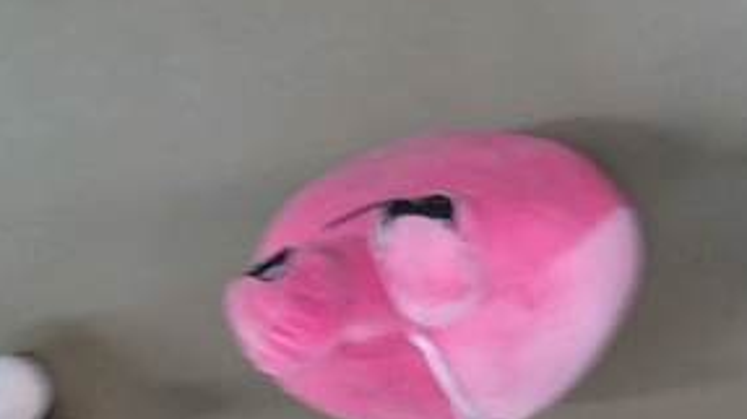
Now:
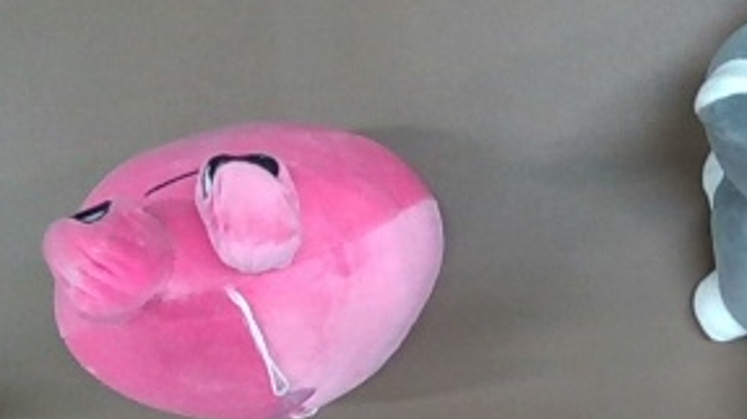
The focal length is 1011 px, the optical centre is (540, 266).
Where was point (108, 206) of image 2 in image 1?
[287, 256]
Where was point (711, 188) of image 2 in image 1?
out of view
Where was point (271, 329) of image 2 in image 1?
[458, 368]
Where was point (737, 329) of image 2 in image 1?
out of view
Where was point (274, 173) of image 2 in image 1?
[450, 221]
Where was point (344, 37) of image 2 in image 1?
[529, 24]
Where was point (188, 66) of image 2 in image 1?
[372, 62]
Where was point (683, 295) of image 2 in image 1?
out of view
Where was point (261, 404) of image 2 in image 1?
out of view
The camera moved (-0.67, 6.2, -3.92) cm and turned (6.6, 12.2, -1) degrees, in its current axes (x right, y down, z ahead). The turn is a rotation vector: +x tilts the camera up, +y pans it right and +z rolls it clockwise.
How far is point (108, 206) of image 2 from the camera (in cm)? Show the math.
In image 1: (287, 256)
Lens distortion: small
Corrected for the turn = (287, 256) rotated by (-6.6, -12.2, 1) degrees = (38, 370)
Disparity in y = 370 - 206 = 164 px
Pixels from centre = 370 - 266 = 104 px
Depth = (focal length * move down - pixels from centre * move ahead) / disparity = (1011 * 6.2 - 104 * (-3.92)) / 164 = (6268.2 - (-407.68)) / 164 = 6675.88 / 164 = 40.7 cm
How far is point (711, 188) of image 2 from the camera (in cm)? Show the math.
In image 1: out of view, so can't triangulate
Depth ≈ 55.1 cm
